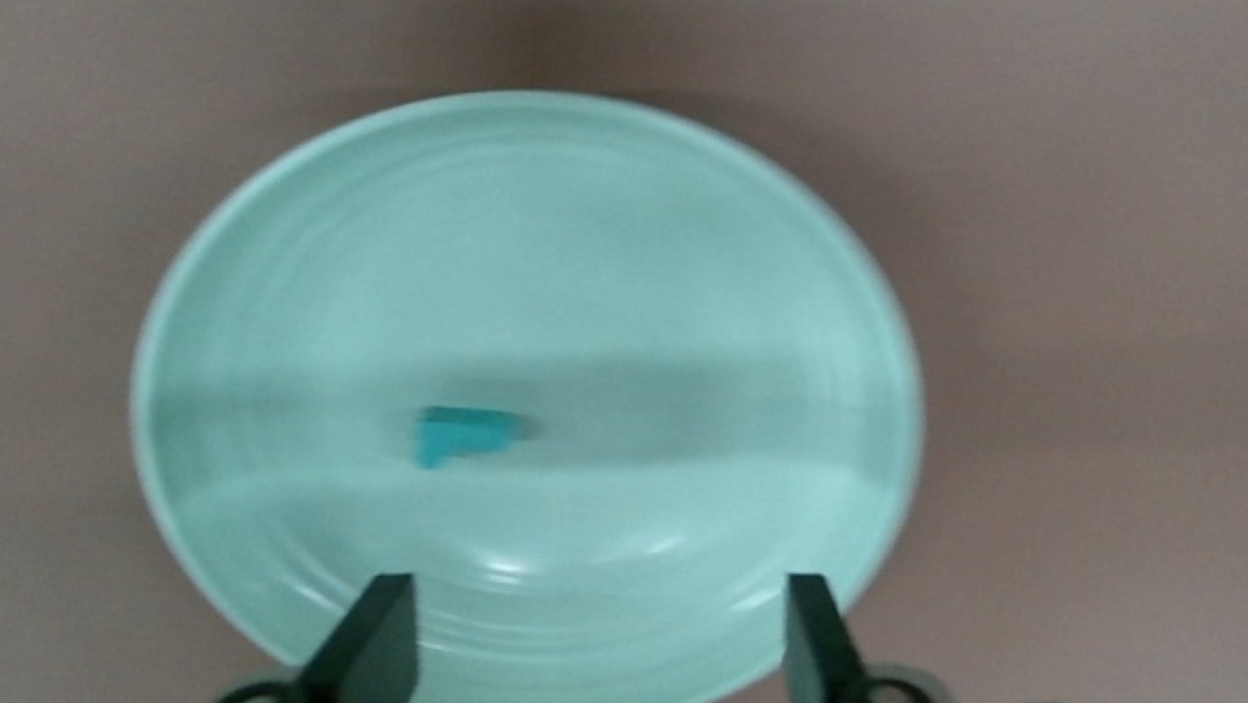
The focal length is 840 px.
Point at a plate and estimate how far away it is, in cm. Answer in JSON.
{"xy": [539, 352], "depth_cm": 23.0}
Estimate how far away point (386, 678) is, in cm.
13.7
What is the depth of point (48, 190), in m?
0.208
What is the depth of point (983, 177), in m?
0.221
